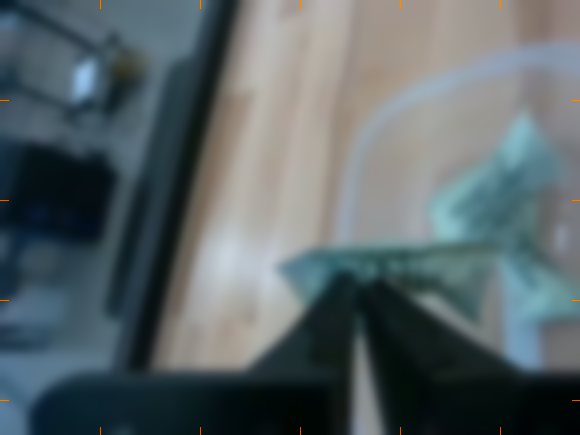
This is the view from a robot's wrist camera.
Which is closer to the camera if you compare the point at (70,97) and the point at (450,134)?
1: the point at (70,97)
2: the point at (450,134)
2
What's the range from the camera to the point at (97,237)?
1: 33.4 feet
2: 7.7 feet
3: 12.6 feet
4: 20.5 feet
2
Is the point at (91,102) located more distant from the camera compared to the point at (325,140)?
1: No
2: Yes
2
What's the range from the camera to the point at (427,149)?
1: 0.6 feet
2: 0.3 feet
1
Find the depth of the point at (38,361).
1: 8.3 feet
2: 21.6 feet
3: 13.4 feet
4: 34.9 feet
1
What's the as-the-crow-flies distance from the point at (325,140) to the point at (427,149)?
0.2 feet
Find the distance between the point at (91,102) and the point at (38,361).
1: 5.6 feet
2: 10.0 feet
1
